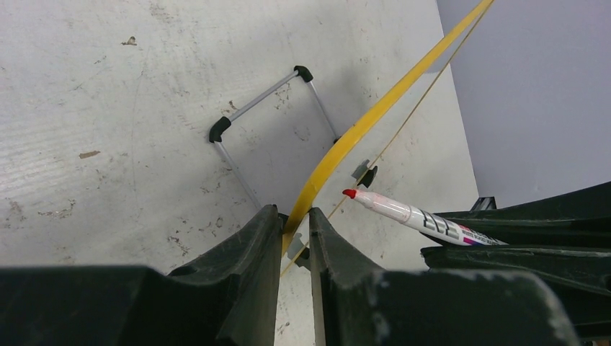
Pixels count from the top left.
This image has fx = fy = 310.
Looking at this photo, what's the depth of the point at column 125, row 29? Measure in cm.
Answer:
approx. 23.4 centimetres
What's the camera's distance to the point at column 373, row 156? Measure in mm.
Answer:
approx. 452 millimetres
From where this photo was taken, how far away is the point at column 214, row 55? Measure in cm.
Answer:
approx. 28.6 centimetres
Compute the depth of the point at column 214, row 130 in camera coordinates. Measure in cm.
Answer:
approx. 27.2 centimetres
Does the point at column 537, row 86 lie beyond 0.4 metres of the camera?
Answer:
yes
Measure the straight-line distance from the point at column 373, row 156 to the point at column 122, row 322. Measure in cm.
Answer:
approx. 44.0 centimetres
